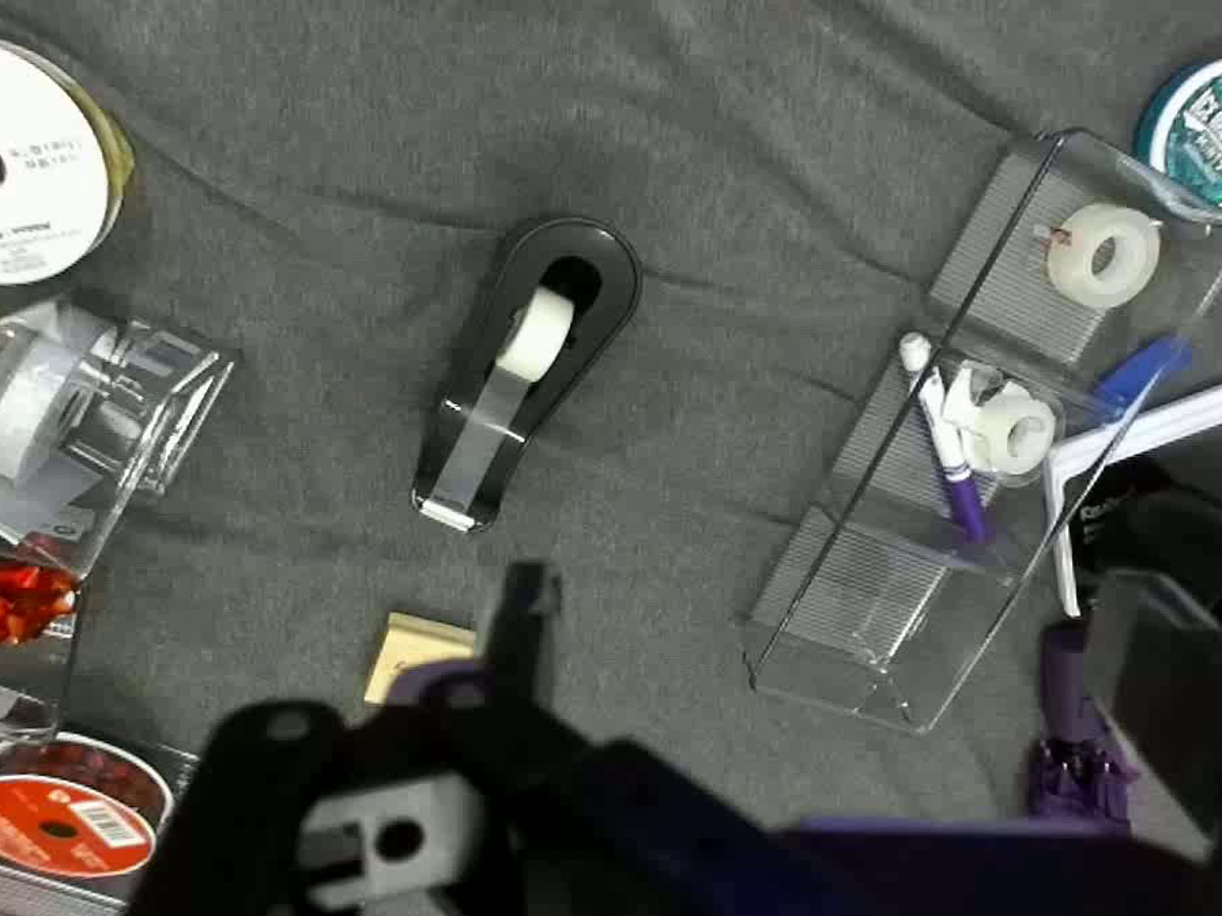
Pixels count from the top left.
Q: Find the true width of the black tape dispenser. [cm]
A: 5.7 cm
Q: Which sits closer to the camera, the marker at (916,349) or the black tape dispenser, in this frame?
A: the black tape dispenser
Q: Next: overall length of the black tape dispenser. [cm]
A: 16.1 cm
